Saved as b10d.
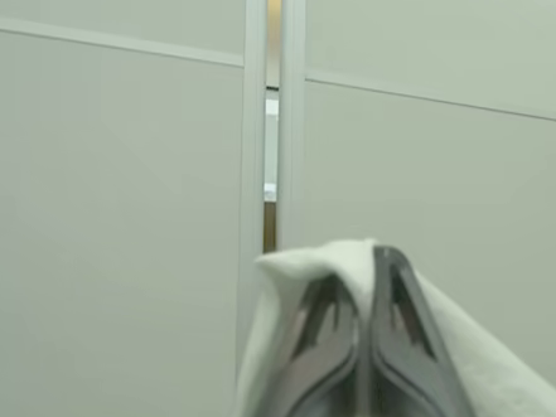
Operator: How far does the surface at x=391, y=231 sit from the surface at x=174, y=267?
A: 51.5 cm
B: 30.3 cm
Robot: B
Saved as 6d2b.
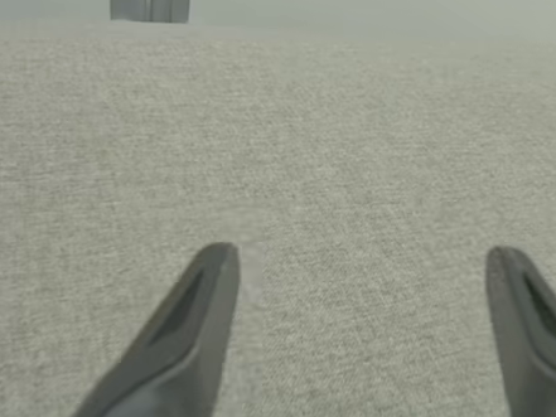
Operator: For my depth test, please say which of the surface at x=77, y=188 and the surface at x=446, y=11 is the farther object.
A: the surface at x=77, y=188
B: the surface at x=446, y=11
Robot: B
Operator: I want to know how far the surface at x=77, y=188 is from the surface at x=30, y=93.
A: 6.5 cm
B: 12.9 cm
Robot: A
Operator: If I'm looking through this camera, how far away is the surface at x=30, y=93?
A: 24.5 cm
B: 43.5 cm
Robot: A
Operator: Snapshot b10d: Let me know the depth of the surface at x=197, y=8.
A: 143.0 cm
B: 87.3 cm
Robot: B
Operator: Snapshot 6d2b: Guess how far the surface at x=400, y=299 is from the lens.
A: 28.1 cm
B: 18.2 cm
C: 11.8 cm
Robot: B
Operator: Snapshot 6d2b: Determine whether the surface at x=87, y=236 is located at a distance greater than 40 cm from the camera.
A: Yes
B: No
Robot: B
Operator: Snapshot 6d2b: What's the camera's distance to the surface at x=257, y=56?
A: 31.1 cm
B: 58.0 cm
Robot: A
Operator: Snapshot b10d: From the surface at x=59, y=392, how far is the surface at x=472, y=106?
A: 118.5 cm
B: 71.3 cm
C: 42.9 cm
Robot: B
